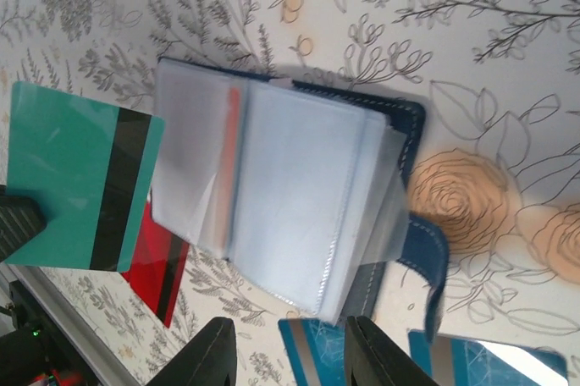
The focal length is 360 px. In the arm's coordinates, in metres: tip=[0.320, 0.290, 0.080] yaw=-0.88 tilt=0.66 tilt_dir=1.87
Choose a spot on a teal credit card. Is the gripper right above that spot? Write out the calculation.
Teal credit card: pixel (85, 141)
Spot straight below the gripper: (393, 260)
Error right in the image ≈ -0.103 m
Error up in the image ≈ 0.049 m
Image right, in the arm's axes = (cos(yaw), sin(yaw)) = (cos(-0.88), sin(-0.88)) = (0.637, -0.771)
Image up, in the arm's axes = (-sin(yaw), cos(yaw)) = (0.771, 0.637)
Move = error right × image right + error up × image up = -0.103 × (0.637, -0.771) + 0.049 × (0.771, 0.637) = (-0.028, 0.111) m
Goal = tip + move = (0.320, 0.290) + (-0.028, 0.111) = (0.292, 0.401) m
Length of the move = √((-0.028)² + 0.111²) = 0.114 m
Lined up (within 0.02 m)? 0.114 ≥ 0.02, so no
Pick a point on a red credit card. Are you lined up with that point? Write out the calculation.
Red credit card: pixel (152, 275)
Spot straight below the gripper: (393, 260)
Error right in the image ≈ -0.182 m
Error up in the image ≈ -0.051 m
Image right, in the arm's axes = (cos(yaw), sin(yaw)) = (cos(-0.88), sin(-0.88)) = (0.637, -0.771)
Image up, in the arm's axes = (-sin(yaw), cos(yaw)) = (0.771, 0.637)
Move = error right × image right + error up × image up = -0.182 × (0.637, -0.771) + (-0.051) × (0.771, 0.637) = (-0.155, 0.108) m
Goal = tip + move = (0.320, 0.290) + (-0.155, 0.108) = (0.165, 0.398) m
Length of the move = √((-0.155)² + 0.108²) = 0.189 m
Lined up (within 0.02 m)? 0.189 ≥ 0.02, so no
